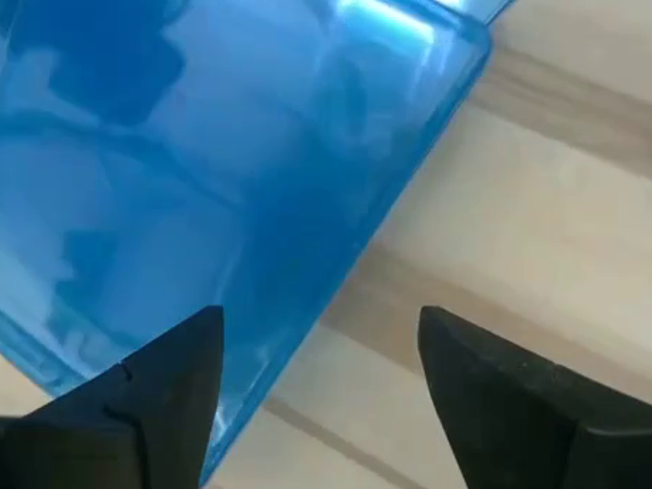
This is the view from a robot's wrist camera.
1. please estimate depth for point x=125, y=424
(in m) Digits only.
0.054
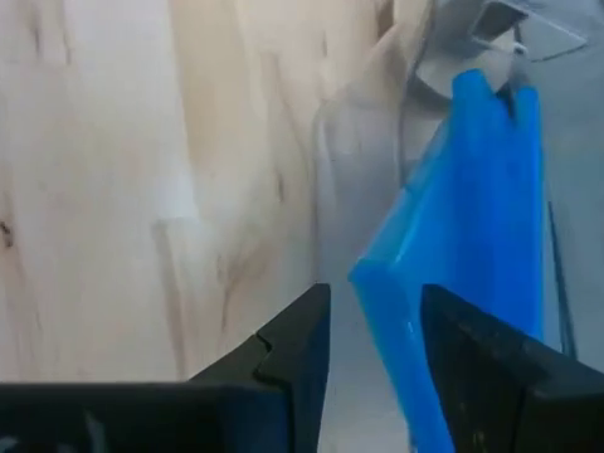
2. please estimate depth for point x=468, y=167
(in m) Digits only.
0.154
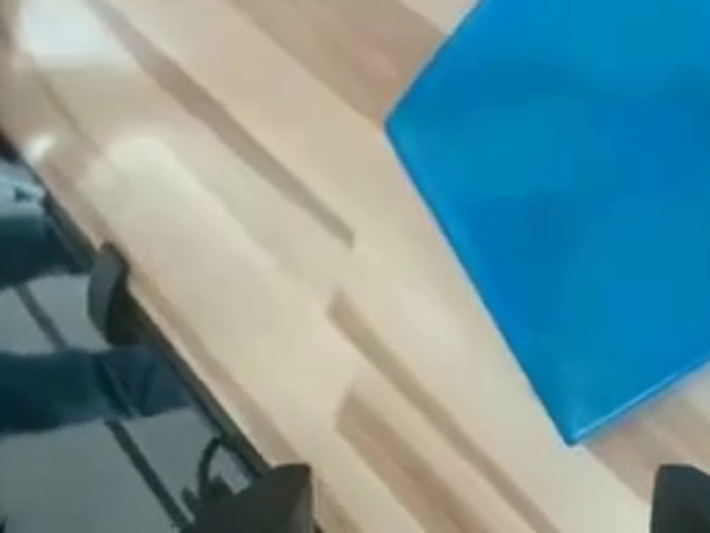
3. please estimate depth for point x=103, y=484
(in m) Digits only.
2.626
